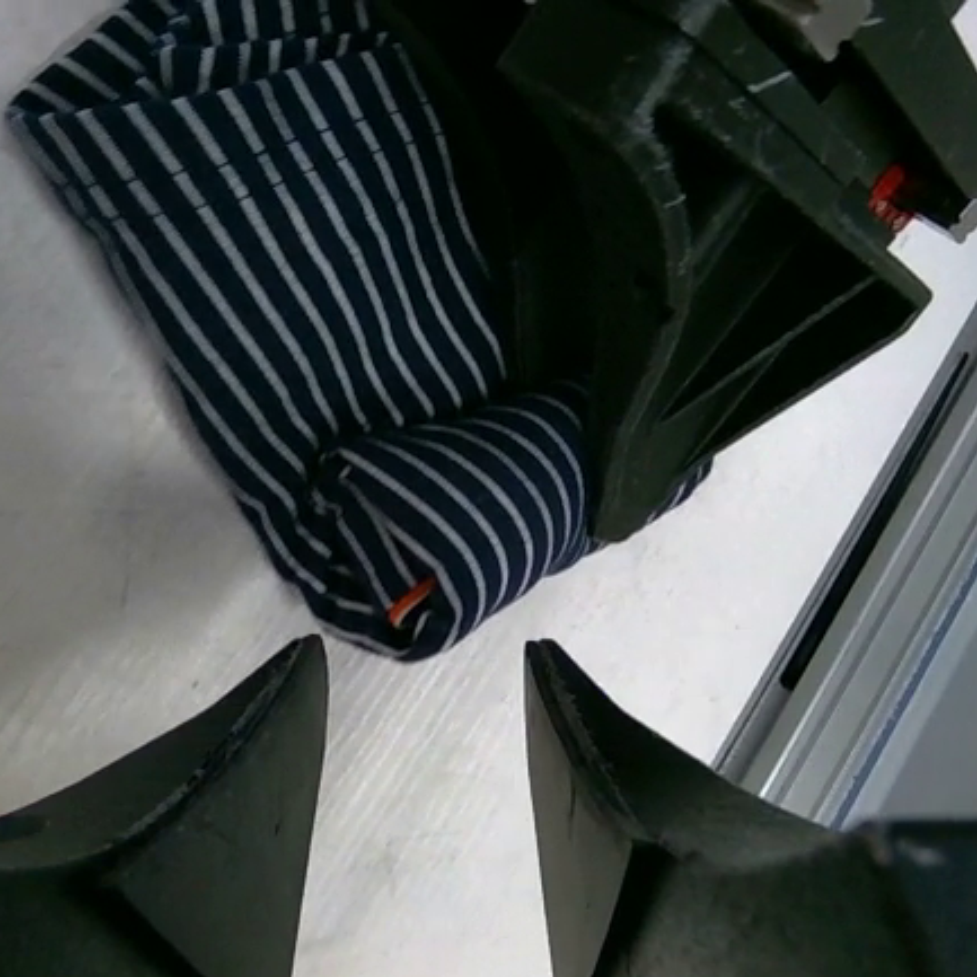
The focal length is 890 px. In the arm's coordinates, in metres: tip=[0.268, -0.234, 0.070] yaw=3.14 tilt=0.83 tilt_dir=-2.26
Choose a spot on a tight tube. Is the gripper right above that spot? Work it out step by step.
Tight tube: at (468, 511)
Where the gripper would land: (311, 582)
Offset right in the image ≈ 0.017 m
Offset up in the image ≈ 0.019 m
Image right, in the arm's axes = (cos(yaw), sin(yaw)) = (cos(3.14), sin(3.14)) = (-1.000, 0.002)
Image up, in the arm's axes = (-sin(yaw), cos(yaw)) = (-0.002, -1.000)
Move = offset right · image right + offset up · image up = 0.017 · (-1.000, 0.002) + 0.019 · (-0.002, -1.000) = (-0.017, -0.019) m
New position = tip + move = (0.268, -0.234) + (-0.017, -0.019) = (0.251, -0.253) m
Length of the move = √((-0.017)² + (-0.019)²) = 0.025 m
Lined up (within 0.02 m)? 0.025 ≥ 0.02, so no
